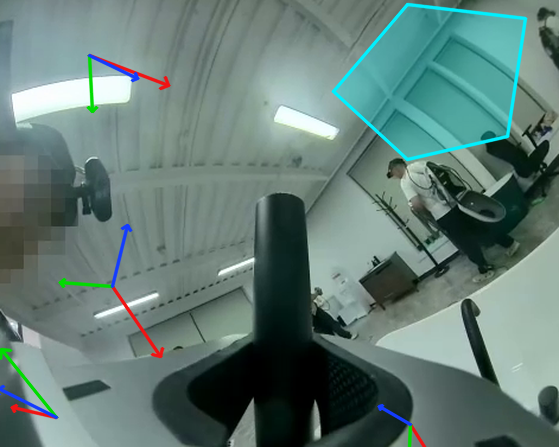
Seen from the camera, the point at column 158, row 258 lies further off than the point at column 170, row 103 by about 1.18 meters.
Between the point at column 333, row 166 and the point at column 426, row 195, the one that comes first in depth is the point at column 426, row 195.
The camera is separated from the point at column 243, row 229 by 3.33 meters.
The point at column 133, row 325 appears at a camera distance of 3.00 meters.
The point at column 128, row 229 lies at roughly 1.74 meters from the camera.
